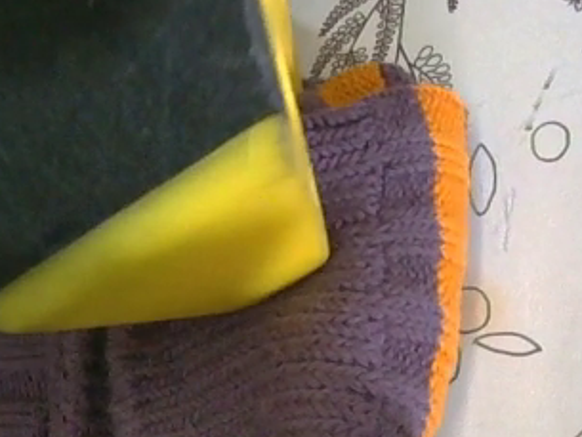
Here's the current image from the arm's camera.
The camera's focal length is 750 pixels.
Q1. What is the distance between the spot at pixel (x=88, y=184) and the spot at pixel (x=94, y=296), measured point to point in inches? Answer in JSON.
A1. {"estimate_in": 0.6}

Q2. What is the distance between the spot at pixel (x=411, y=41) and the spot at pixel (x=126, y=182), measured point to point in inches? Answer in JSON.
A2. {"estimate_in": 3.0}

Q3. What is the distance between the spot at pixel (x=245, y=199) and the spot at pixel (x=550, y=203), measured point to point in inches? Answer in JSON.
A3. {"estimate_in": 2.2}

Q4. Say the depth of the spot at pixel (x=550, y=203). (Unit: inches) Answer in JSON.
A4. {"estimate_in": 4.2}

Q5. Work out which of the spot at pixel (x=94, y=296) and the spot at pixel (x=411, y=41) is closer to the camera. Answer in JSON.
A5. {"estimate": "spot at pixel (x=94, y=296)"}

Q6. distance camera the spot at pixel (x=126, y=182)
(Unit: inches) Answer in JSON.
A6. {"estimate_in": 2.5}

